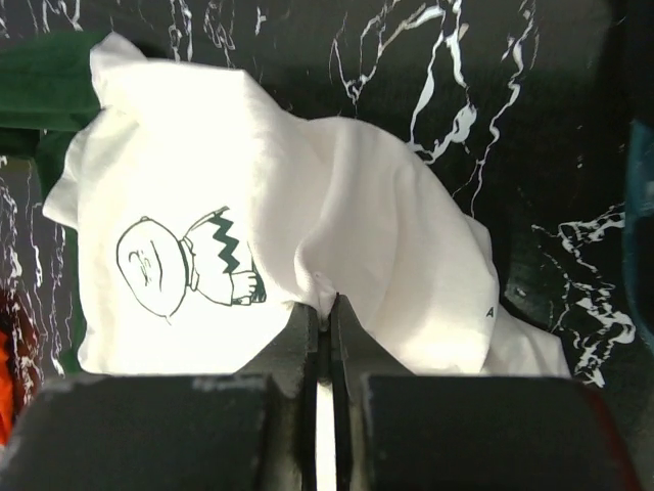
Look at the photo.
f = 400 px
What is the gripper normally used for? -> It is used for grasping and holding objects.
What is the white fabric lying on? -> A black surface with white veins
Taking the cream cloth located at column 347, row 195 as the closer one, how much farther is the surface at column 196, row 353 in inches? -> 7.3 in.
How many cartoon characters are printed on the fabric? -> There is one cartoon character.
